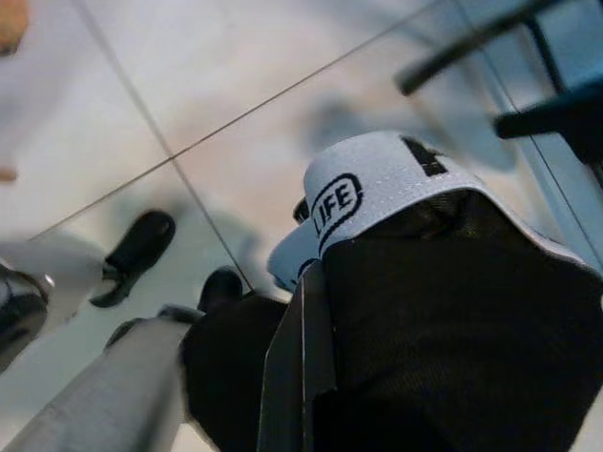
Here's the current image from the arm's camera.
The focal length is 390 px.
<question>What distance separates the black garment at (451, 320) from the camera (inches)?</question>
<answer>Somewhere near 3.1 inches.</answer>
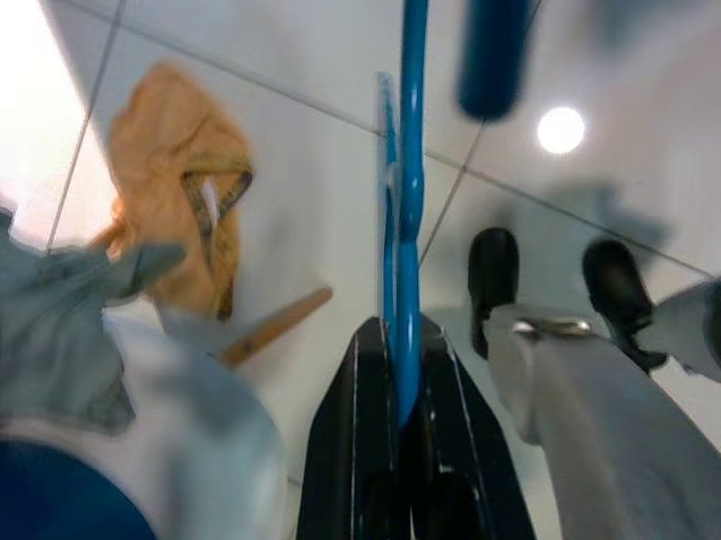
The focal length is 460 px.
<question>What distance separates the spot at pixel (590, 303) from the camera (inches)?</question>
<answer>Somewhere near 26.9 inches.</answer>
